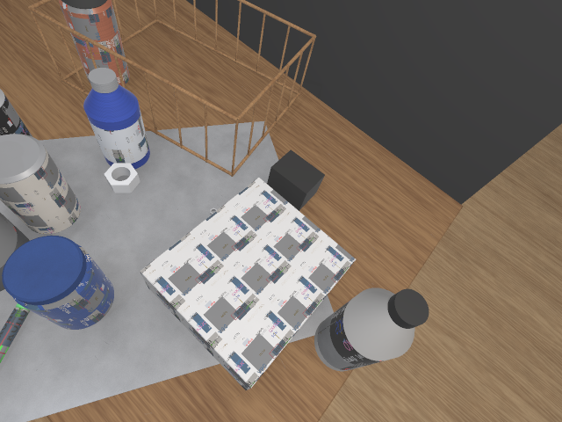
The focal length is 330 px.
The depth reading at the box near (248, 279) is 38 centimetres.
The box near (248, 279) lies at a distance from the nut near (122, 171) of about 26 centimetres.
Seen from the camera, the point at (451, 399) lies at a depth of 112 centimetres.
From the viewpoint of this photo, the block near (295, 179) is 49 centimetres away.
